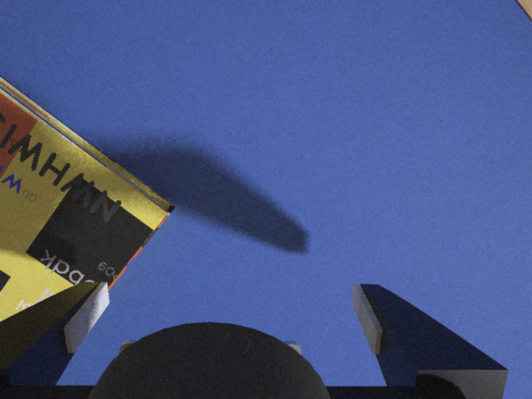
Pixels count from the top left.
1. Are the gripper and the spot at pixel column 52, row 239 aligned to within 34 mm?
Nope.
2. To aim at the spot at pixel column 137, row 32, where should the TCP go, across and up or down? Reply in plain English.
To aim the arm at the spot at pixel column 137, row 32, jog it 33 mm left and 93 mm up.
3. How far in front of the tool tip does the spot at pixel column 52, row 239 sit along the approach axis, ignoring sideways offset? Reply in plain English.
The forward distance from the fingertips along the tool axis to the spot at pixel column 52, row 239 is 15 mm.
